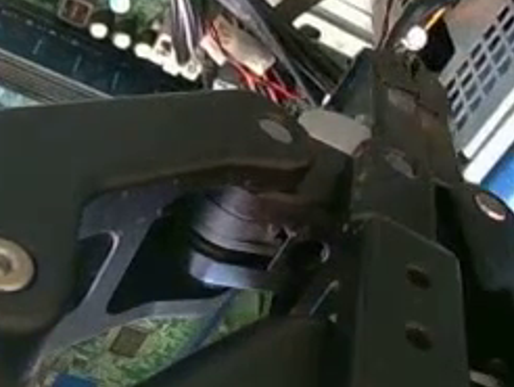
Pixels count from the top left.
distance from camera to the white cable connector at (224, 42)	273 millimeters.
